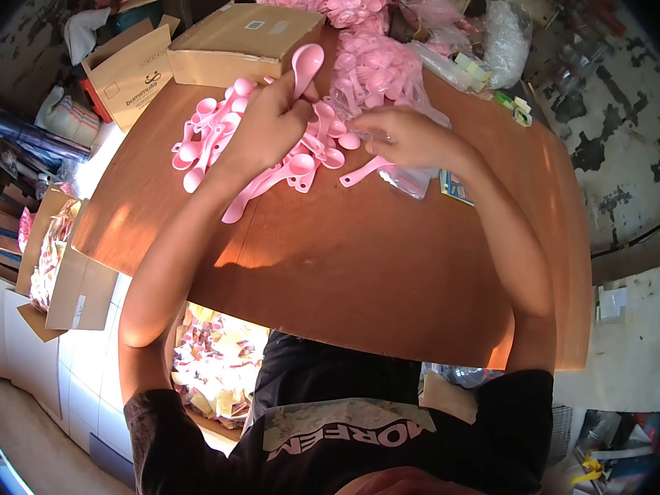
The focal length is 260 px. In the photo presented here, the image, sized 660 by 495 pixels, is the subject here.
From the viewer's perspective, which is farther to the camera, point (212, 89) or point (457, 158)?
point (212, 89)

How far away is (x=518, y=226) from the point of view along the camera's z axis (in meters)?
0.221

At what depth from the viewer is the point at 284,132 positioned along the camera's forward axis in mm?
205

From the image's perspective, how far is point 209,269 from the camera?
307 millimetres

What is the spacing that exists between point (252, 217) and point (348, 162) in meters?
0.171

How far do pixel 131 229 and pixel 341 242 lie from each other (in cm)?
31.7

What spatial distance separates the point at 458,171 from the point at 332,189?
0.186m

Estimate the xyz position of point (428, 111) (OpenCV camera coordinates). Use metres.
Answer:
(0.202, -0.281, 0.444)

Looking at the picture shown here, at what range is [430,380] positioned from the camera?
36.58 inches

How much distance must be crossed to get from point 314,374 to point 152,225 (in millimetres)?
375

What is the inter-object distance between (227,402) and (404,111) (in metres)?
1.060

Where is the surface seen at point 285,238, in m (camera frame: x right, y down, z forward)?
(-0.059, -0.012, 0.333)

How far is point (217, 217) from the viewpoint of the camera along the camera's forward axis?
0.732 feet

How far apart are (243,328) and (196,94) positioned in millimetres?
817

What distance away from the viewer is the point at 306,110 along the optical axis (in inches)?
8.55

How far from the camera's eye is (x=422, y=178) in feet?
1.264

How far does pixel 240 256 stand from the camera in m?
0.317

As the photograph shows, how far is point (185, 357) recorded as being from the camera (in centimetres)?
84.5

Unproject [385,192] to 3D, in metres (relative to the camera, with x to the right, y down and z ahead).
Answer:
(0.086, -0.084, 0.381)
